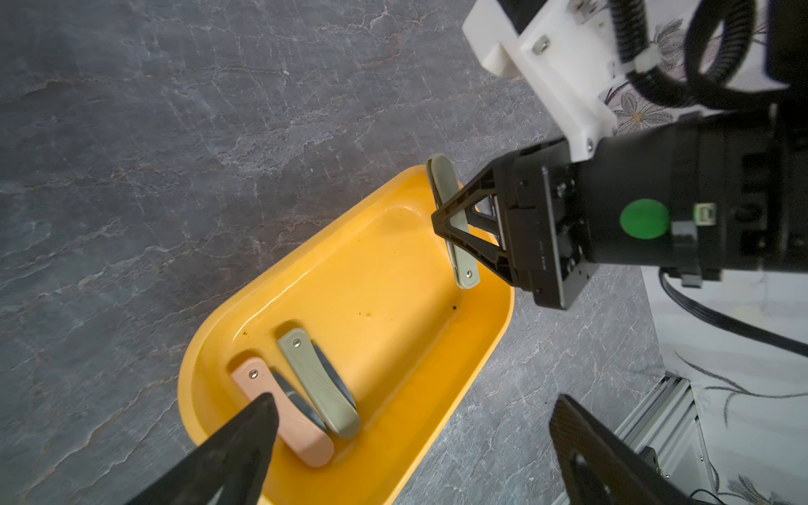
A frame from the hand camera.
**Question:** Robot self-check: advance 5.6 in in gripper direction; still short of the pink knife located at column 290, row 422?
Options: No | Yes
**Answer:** No

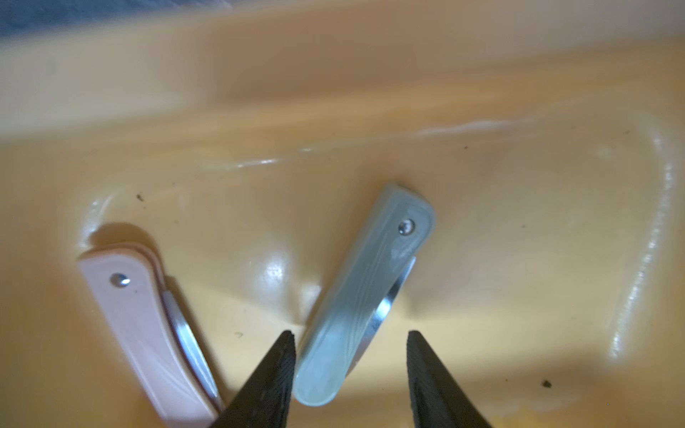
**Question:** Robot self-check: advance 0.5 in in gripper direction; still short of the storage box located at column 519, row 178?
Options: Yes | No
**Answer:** Yes

